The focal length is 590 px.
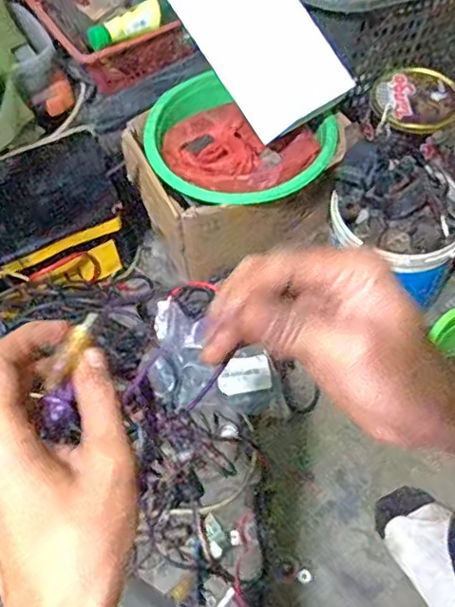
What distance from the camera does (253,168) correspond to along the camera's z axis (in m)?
0.846

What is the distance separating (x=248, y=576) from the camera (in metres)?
0.750

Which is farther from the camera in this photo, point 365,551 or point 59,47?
point 59,47

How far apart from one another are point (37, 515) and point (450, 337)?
2.425 ft

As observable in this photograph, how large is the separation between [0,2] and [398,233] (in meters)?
0.660

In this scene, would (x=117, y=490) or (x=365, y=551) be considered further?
(x=365, y=551)

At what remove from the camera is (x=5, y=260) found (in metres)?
0.798

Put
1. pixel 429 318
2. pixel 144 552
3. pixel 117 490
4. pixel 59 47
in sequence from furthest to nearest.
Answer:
pixel 429 318 > pixel 59 47 > pixel 144 552 > pixel 117 490

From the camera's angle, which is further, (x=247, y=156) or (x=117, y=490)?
(x=247, y=156)

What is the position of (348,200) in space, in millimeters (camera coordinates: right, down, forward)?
(161, -138, 791)

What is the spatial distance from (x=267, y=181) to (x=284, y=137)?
0.375 ft

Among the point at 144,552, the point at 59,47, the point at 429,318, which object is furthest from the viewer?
the point at 429,318

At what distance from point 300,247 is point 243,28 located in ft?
1.150

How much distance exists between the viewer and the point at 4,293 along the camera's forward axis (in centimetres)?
82.8

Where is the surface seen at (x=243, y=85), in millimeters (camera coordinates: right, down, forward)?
(23, -312, 826)

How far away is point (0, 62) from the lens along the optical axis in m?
0.794

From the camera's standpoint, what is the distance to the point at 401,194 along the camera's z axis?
30.47 inches

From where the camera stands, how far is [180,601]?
2.412ft

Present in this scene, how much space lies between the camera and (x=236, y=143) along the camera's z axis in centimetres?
84.4

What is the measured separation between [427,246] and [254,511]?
0.409 metres

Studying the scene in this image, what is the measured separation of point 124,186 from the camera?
952 mm

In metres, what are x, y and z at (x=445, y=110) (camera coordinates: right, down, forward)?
(0.352, -0.313, 0.955)

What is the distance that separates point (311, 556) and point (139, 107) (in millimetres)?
683
